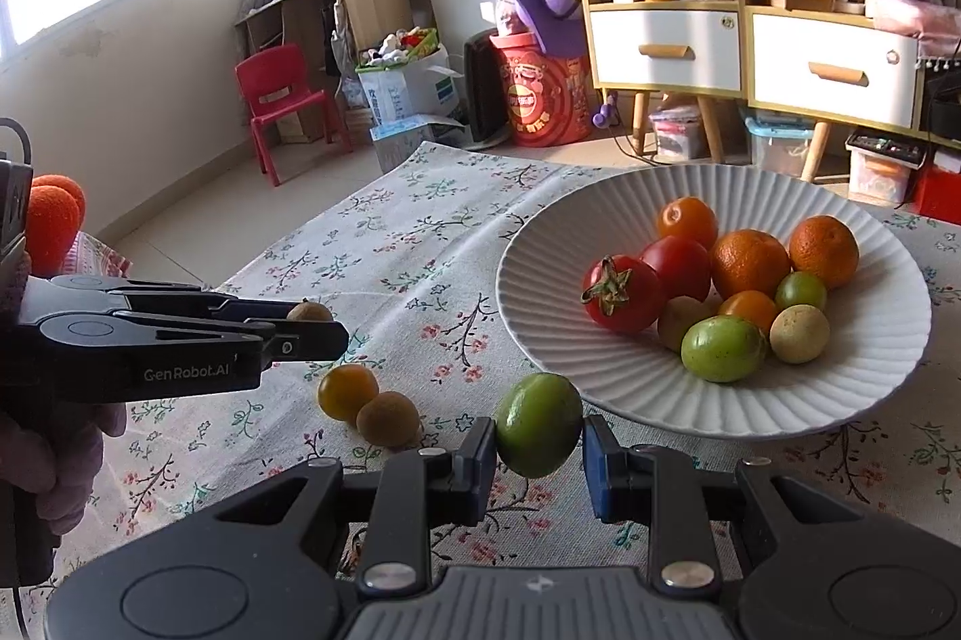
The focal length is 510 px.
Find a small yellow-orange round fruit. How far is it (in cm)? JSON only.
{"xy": [347, 387], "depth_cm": 22.9}
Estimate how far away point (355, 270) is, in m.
0.344
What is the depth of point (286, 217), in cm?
132.9
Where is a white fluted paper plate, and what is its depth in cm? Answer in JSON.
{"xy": [878, 314], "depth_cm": 19.0}
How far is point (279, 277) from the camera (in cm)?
36.4
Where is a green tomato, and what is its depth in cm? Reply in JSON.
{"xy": [799, 287], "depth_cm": 20.3}
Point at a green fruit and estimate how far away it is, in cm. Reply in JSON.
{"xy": [540, 415], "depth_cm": 13.0}
